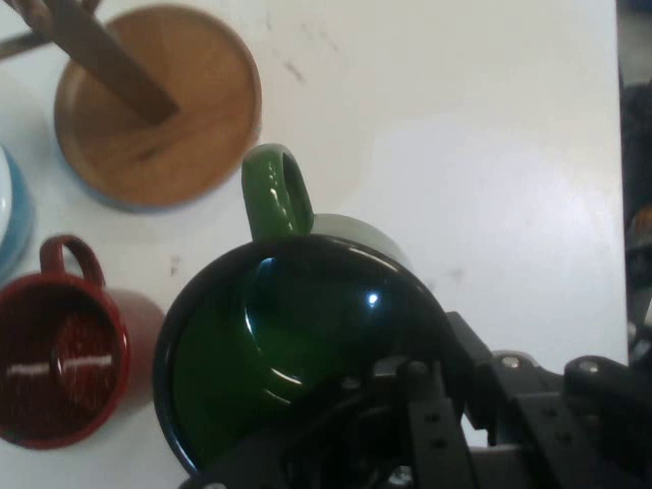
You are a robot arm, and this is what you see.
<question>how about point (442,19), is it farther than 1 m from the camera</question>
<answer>No</answer>
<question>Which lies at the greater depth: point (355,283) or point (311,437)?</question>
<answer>point (355,283)</answer>
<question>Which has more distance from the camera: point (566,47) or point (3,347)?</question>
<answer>point (566,47)</answer>
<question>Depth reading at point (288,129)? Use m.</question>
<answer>0.441</answer>
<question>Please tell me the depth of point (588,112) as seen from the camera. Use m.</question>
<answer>0.422</answer>
